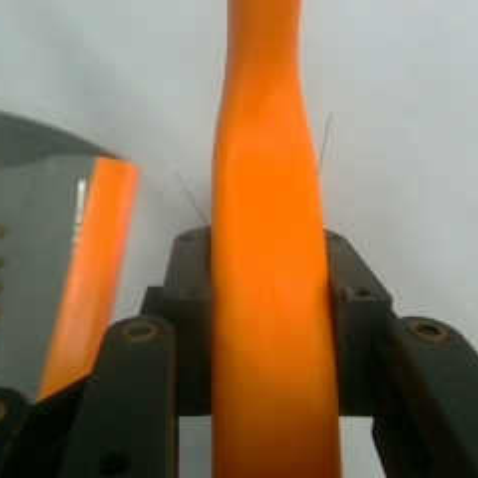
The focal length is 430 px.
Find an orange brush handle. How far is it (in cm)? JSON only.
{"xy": [275, 409], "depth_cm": 7.3}
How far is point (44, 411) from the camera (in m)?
0.063
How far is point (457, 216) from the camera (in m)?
0.174
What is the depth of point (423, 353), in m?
0.065
